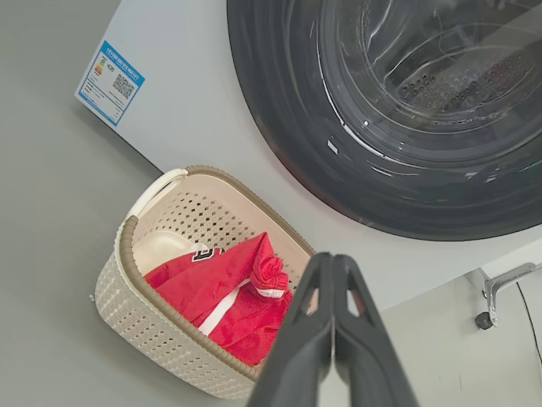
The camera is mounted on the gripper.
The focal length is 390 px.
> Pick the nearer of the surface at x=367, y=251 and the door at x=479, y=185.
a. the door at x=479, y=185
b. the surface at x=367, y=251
a.
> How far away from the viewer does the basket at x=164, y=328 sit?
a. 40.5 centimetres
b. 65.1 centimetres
a.
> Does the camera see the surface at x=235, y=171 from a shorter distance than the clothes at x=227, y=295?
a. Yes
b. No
b.
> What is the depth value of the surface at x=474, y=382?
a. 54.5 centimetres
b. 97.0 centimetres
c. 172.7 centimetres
b.
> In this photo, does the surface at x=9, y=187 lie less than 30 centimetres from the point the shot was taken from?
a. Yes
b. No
b.
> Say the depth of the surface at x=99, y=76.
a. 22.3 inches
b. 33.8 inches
a.
